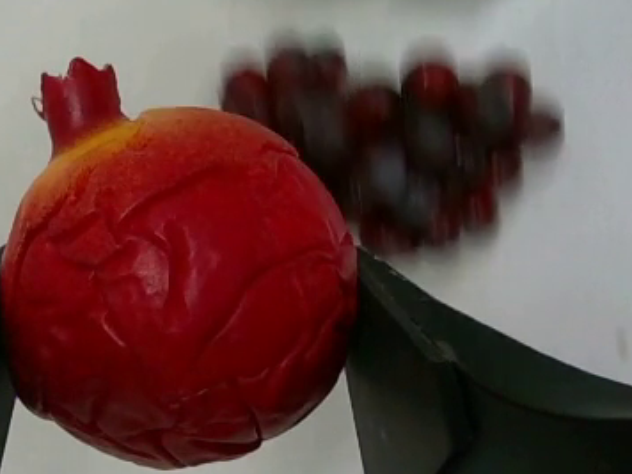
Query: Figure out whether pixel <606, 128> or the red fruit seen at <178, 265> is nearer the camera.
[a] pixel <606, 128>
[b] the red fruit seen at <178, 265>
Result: b
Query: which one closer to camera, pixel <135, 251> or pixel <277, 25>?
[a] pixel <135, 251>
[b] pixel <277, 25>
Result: a
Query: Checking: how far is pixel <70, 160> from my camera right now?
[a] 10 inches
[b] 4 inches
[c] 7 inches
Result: b
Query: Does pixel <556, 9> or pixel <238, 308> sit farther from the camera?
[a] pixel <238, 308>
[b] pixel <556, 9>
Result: b
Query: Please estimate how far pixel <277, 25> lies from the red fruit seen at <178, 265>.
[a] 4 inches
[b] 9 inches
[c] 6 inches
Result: b
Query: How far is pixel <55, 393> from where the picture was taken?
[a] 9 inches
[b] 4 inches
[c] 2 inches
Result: b
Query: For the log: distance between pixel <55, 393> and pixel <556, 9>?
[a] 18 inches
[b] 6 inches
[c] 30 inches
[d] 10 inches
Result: d
